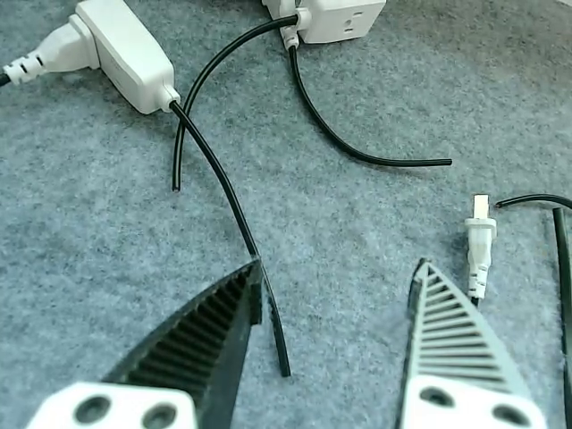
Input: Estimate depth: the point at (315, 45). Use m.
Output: 0.245 metres
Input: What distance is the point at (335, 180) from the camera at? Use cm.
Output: 21.3 centimetres
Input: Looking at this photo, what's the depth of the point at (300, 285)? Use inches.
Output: 7.3 inches
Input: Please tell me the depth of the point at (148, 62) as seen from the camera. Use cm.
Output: 17.4 centimetres
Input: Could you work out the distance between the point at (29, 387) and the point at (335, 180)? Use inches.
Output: 6.3 inches
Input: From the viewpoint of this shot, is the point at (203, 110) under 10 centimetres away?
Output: nope
